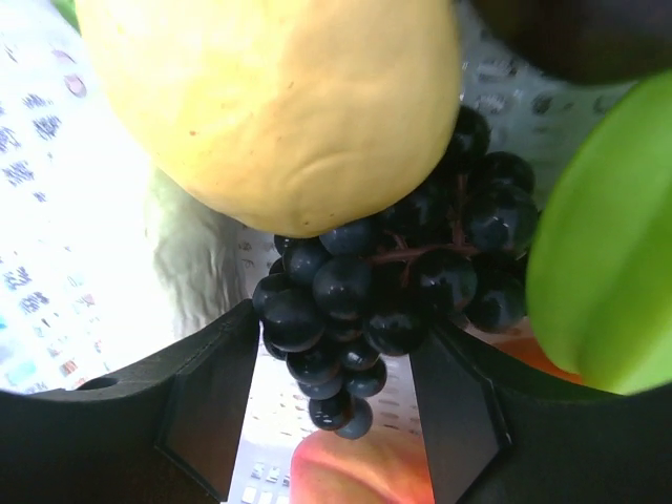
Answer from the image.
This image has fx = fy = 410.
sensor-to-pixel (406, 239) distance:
11 cm
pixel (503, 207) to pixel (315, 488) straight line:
15 cm
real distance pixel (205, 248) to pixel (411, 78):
9 cm
